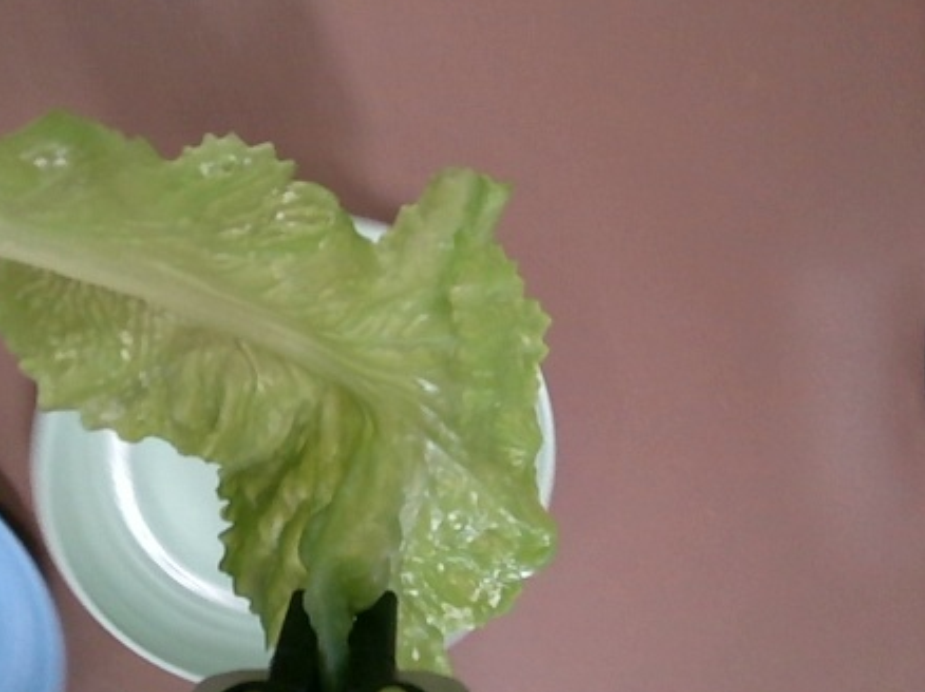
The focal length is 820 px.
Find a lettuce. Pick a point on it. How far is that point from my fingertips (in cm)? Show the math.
Where the fingertips would meet: at (341, 670), depth ≈ 16.4 cm
Lettuce: at (197, 300), depth ≈ 14.9 cm
Forward = object depth − fingertip depth = 14.9 − 16.4 = -1.5 cm
Right of the fingertips ≈ -2.5 cm
Down from the fingertips ≈ -7.3 cm
Straight-line distance = √(forward² + right² + down²) = √((-1.5)² + (-2.5)² + (-7.3)²) = 7.9 cm
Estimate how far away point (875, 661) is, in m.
0.431
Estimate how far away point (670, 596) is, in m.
0.394
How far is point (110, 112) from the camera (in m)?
0.291
